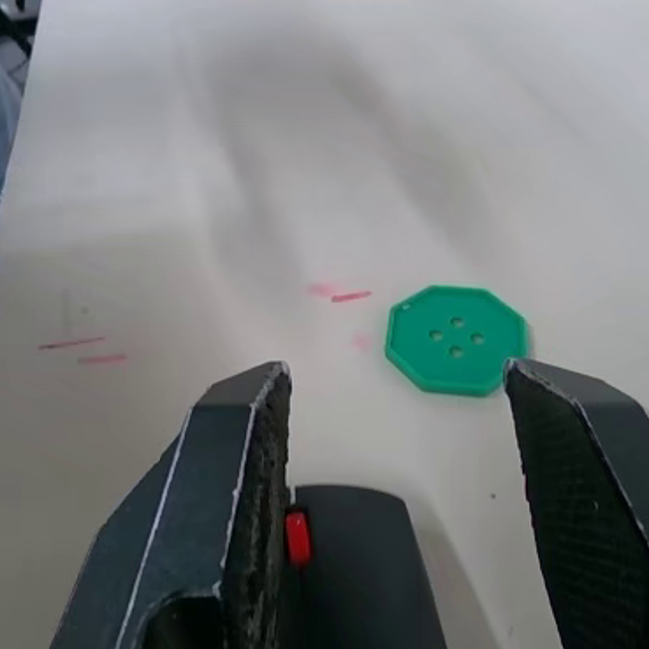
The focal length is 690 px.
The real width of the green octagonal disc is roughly 0.045 meters.
